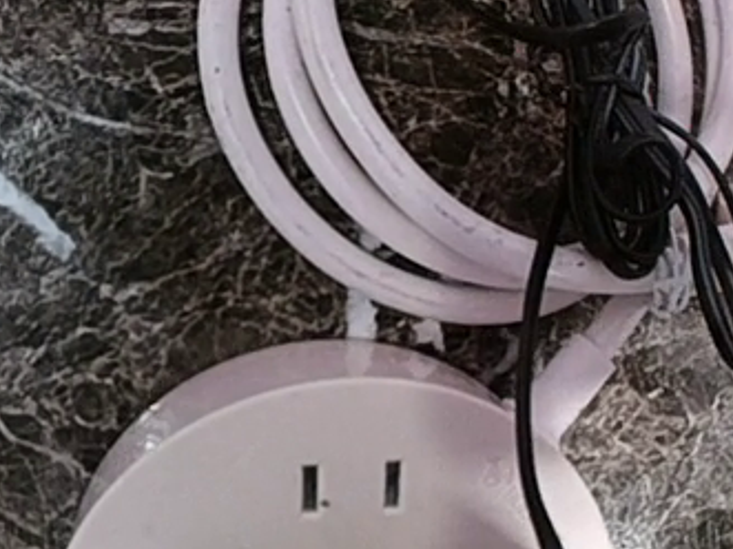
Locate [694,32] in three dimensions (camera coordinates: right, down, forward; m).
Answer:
(0.070, -0.051, 0.146)

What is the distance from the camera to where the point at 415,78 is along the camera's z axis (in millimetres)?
137

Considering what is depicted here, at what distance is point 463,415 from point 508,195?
0.155ft

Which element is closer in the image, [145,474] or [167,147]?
[145,474]

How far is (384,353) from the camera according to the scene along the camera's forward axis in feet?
0.423

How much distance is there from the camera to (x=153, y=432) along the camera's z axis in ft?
0.359

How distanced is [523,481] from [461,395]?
0.016m

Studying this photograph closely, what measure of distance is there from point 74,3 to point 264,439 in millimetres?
83

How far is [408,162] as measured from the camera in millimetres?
122

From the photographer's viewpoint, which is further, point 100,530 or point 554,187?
point 554,187

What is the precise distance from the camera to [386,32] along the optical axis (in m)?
0.135

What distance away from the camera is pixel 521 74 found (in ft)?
0.461

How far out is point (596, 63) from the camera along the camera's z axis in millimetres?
119

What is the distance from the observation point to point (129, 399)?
132 mm

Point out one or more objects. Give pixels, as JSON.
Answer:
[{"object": "coiled white cable", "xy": [288, 71]}]

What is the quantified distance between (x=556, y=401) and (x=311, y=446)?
47 millimetres

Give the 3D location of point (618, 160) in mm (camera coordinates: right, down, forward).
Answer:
(41, -18, 117)

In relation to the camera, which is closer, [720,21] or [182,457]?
[182,457]
